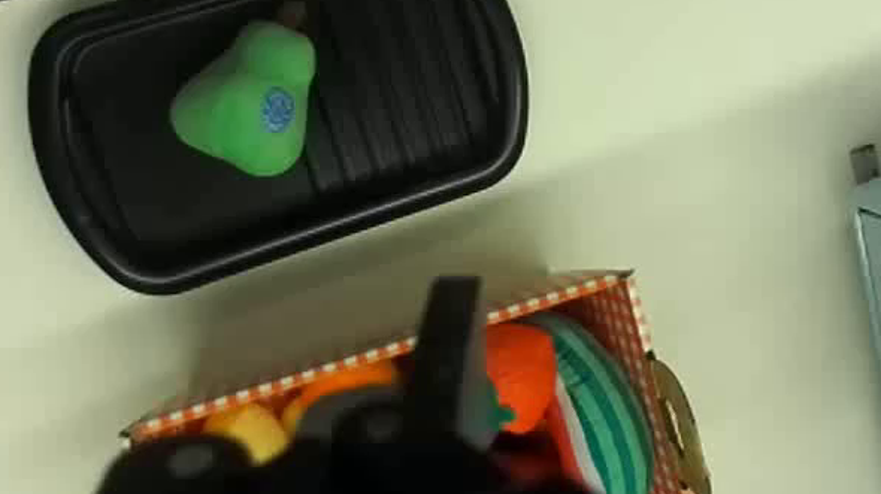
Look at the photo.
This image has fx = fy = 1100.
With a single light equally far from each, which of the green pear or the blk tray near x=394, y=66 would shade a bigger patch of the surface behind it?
The blk tray

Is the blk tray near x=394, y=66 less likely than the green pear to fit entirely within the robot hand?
Yes

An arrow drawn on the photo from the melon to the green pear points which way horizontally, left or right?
Left

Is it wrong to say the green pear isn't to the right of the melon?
No

